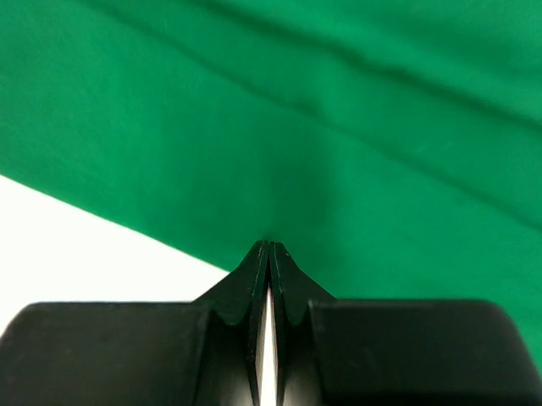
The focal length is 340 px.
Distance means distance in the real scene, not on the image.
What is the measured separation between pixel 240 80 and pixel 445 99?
8.4 cm

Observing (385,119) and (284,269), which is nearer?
(284,269)

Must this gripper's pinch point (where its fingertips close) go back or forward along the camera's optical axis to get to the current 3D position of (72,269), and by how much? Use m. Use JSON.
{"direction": "forward", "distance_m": 0.020}

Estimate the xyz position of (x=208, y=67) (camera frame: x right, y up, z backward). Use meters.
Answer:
(-0.023, 0.053, -0.132)

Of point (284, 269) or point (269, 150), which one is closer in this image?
point (284, 269)

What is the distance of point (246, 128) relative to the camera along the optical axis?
140 millimetres

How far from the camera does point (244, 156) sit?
0.145 m

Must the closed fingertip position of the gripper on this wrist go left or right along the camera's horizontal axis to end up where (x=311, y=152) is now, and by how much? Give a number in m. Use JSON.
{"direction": "right", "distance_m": 0.019}

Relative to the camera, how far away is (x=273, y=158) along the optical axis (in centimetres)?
14.5

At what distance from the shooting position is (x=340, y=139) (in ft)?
0.466

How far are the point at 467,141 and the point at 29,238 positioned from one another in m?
0.209

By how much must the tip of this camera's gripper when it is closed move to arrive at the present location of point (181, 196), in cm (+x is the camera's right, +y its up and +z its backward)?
(-3.9, 2.3, -0.3)

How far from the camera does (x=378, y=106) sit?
13.7 centimetres

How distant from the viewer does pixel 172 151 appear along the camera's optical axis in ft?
0.473

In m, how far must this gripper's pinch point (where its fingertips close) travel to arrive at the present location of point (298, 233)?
0.018

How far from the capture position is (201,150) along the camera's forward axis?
144 millimetres

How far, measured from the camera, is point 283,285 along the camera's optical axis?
0.301 ft

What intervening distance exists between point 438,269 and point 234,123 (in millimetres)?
121

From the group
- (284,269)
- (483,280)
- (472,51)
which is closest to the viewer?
(284,269)

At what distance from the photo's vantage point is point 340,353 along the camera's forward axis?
0.030 meters

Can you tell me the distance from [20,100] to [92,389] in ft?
0.495

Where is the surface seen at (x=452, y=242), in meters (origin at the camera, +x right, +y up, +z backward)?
(0.089, -0.020, -0.159)

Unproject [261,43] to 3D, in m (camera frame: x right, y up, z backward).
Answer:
(-0.003, 0.061, -0.129)

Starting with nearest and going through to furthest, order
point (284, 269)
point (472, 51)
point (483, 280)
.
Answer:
point (284, 269), point (472, 51), point (483, 280)

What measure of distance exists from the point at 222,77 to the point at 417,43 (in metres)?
0.078

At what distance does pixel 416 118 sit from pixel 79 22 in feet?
0.456

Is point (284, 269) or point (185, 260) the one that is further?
point (185, 260)
